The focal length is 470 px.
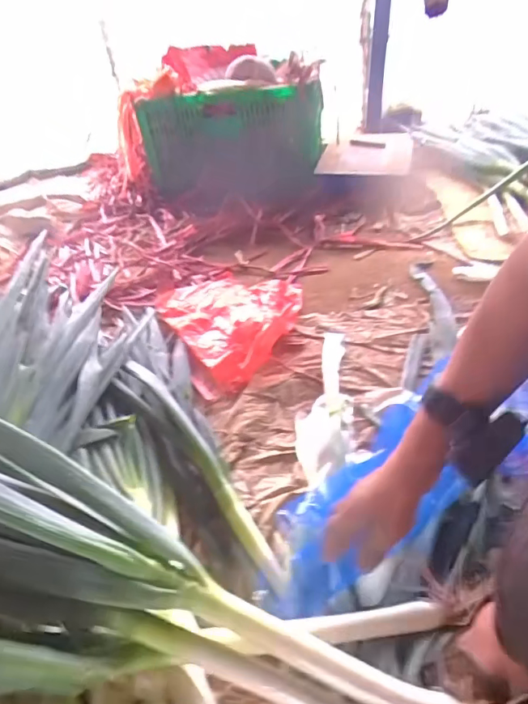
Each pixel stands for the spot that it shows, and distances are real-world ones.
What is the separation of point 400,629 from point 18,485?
17.65 inches

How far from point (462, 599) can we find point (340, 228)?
0.978 meters

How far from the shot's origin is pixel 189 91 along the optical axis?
1354 mm

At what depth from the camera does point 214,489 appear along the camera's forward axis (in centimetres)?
69.7

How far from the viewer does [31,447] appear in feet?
1.772

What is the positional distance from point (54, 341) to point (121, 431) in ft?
0.723

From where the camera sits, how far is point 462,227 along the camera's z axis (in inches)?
47.09

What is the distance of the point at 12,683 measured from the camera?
402mm

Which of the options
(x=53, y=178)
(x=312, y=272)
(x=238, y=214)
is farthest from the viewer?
(x=53, y=178)

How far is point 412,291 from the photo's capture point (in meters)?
1.040

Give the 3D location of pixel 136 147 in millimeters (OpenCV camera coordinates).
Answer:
(-410, -658, 1517)

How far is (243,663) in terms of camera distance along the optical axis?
0.448 meters

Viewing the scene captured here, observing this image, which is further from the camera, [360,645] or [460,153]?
[460,153]

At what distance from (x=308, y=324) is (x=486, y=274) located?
407 mm

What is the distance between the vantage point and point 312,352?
0.947m

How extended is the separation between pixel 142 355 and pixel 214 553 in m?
0.424

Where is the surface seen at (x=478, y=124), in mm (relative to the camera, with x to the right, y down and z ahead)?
(700, -745, 1540)

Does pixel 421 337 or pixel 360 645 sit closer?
pixel 360 645

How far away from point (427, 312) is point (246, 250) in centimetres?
48.7

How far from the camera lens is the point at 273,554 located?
62.8 cm

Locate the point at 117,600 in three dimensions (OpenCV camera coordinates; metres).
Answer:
(-0.143, 0.244, 0.461)

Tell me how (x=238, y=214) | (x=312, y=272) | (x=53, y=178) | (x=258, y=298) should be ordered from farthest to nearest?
(x=53, y=178), (x=238, y=214), (x=312, y=272), (x=258, y=298)
